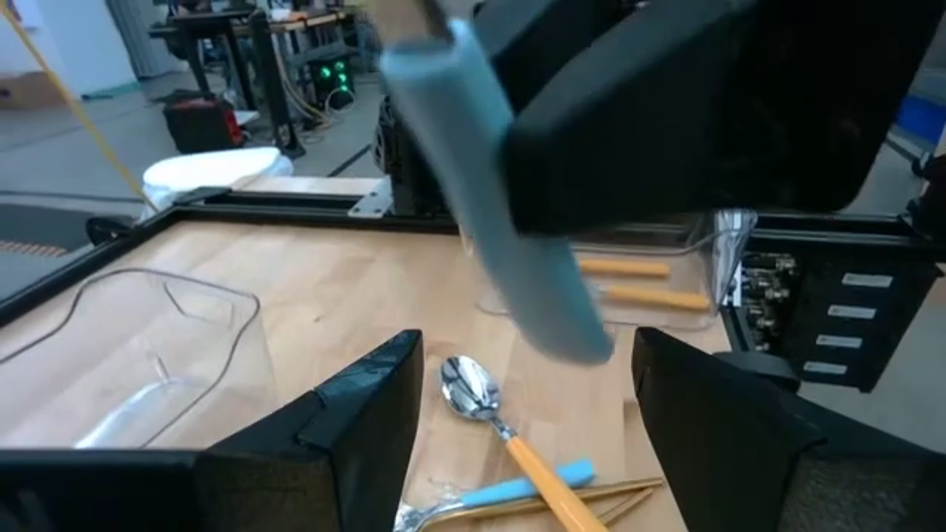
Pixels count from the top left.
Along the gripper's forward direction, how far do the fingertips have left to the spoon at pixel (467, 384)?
9 inches
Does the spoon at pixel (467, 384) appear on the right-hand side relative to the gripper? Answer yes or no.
no
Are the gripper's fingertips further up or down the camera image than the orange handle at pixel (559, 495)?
up
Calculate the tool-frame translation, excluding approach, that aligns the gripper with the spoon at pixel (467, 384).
left: 1 inch, down: 6 inches
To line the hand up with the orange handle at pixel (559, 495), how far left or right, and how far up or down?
right: 2 inches, down: 7 inches
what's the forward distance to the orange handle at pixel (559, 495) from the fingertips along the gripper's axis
5 inches
